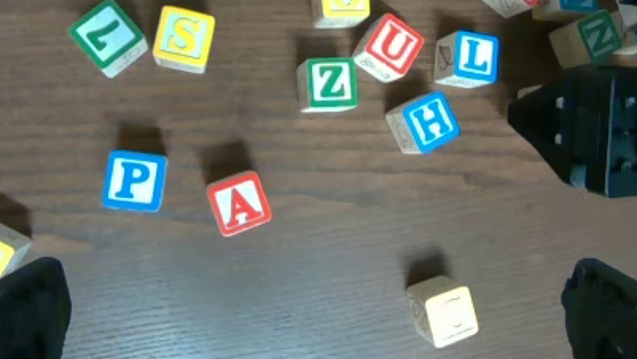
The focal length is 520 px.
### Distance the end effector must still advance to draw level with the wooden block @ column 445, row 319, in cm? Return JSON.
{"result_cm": 15.2}

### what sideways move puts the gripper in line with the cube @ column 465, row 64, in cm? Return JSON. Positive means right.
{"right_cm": 9.7}

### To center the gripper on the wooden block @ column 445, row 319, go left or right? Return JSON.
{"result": "right"}

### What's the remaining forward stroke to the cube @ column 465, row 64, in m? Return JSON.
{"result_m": 0.237}

